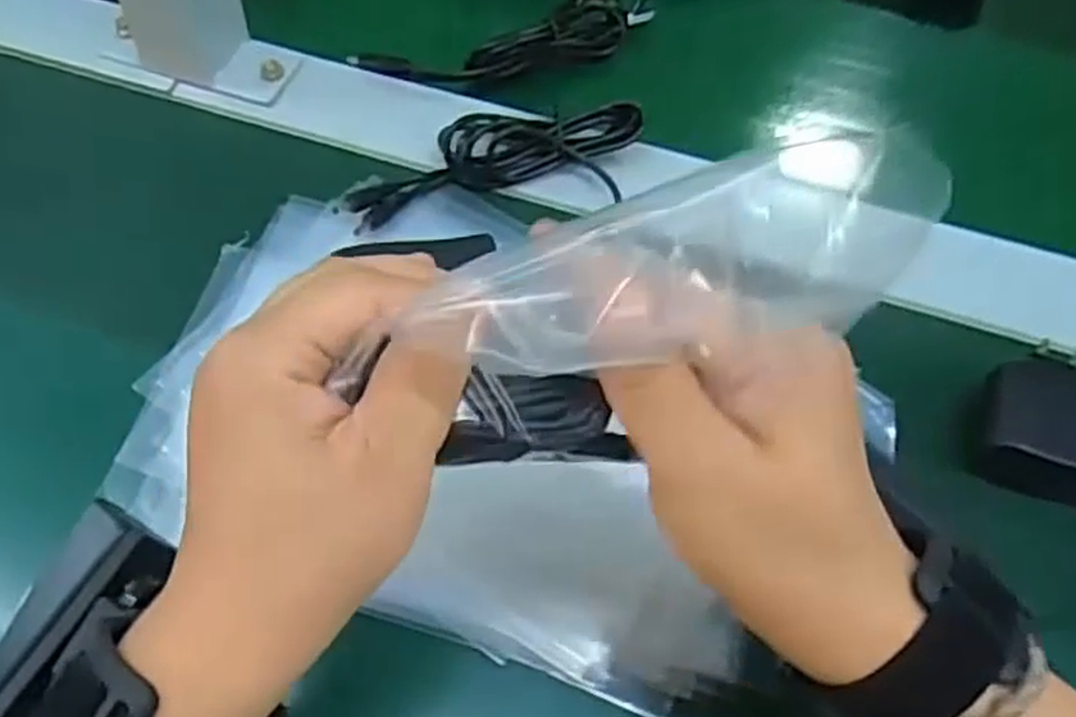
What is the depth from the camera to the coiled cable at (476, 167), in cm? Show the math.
Edge pixels: (345, 203), (608, 172)
Physical size parallel to the image plane: about 12.1 cm
Size in pixels = sqrt((608 - 345)^2 + (203 - 172)^2) = 265 px
Focal length: about 910 px
Depth = focal length * physical size / size in pixels = 910 * 12.1 / 265 = 41.6 cm
